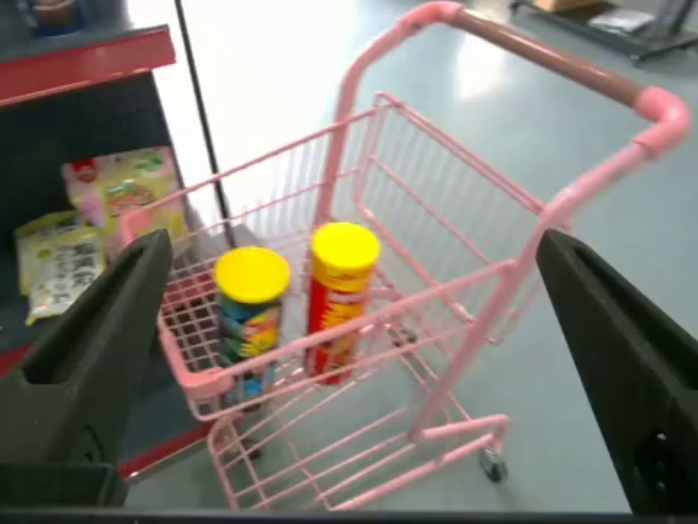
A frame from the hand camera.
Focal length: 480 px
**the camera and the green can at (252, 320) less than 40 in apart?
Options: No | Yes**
Yes

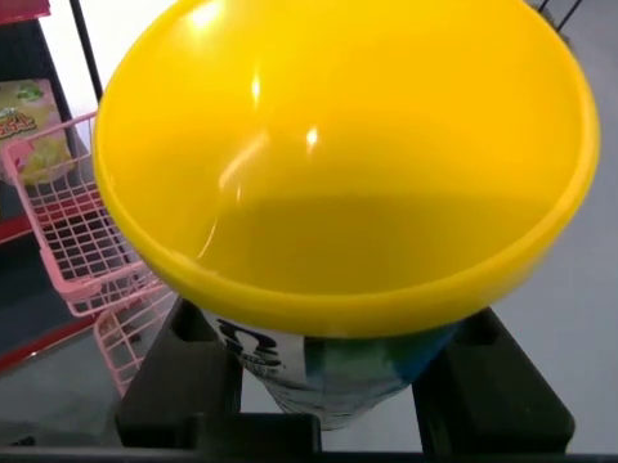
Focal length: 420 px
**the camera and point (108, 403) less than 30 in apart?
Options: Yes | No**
No

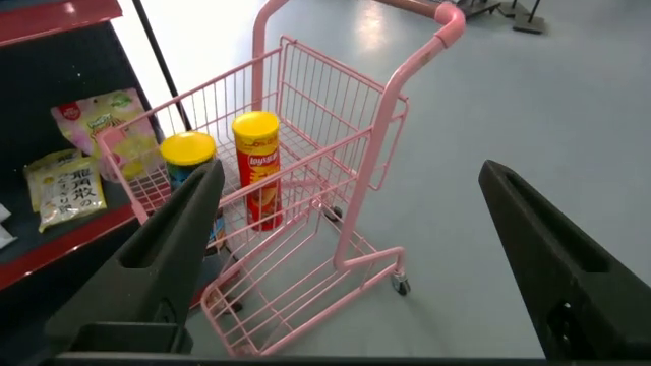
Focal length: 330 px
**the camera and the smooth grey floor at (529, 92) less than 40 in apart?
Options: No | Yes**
No

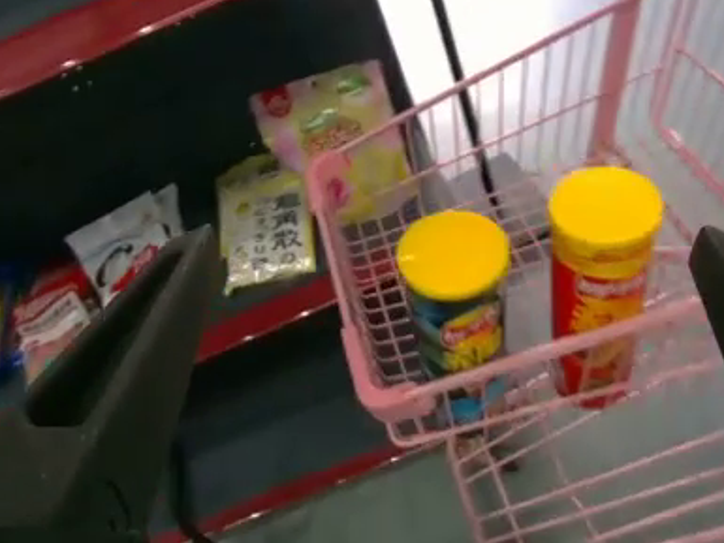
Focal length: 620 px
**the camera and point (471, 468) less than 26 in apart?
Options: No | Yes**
No

